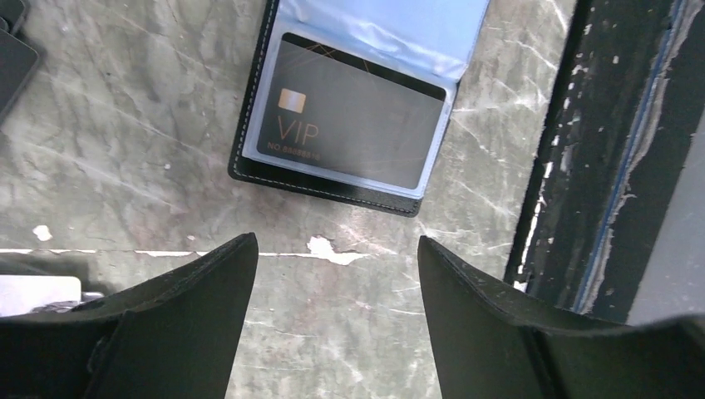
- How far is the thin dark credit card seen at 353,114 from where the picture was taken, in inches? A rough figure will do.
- Estimated at 7 inches.
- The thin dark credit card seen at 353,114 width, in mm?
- Approximately 53 millimetres.
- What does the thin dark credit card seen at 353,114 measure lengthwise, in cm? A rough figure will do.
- Best guess, 8 centimetres.
